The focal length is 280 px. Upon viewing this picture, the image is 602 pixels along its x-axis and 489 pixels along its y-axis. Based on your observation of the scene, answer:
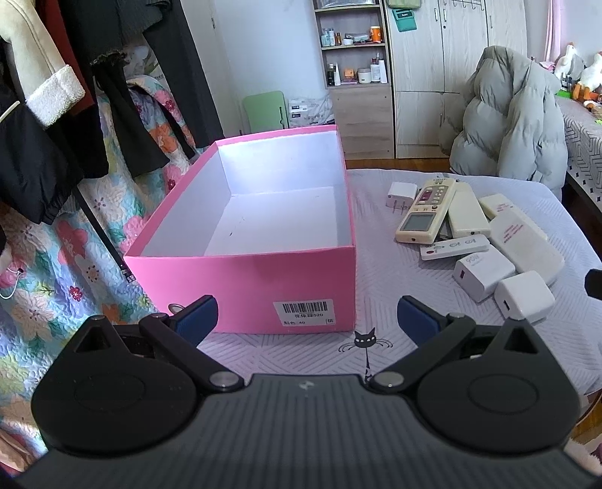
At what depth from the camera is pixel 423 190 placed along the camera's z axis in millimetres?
389

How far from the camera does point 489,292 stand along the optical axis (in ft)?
0.788

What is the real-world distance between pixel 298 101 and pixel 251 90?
1.611 ft

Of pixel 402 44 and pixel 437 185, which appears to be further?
pixel 402 44

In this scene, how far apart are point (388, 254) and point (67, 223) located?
82.2 cm

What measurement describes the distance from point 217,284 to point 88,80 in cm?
64.4

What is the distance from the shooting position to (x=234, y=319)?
9.87 inches

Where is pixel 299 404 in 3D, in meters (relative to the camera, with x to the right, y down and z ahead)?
(-0.001, 0.035, 0.049)

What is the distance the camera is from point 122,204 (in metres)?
0.718

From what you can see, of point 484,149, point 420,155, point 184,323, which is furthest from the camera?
point 420,155

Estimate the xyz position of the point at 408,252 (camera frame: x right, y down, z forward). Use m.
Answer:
(0.129, 0.026, 0.328)

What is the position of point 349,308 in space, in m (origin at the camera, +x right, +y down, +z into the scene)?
(0.039, 0.065, 0.228)

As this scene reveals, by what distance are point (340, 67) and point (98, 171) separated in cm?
192.9

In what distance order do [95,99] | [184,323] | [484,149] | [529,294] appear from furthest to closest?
[484,149] > [95,99] > [529,294] > [184,323]

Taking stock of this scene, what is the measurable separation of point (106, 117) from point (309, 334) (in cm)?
93.3

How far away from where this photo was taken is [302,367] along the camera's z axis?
23.1 cm

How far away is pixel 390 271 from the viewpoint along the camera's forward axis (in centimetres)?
30.9

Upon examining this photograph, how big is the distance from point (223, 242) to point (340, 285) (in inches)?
9.28

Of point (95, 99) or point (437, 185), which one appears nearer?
point (437, 185)

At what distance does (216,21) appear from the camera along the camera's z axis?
1.818 meters

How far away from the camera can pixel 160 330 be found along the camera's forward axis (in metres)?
0.076

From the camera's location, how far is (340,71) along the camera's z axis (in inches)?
74.59

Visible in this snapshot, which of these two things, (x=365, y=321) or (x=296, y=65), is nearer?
(x=365, y=321)
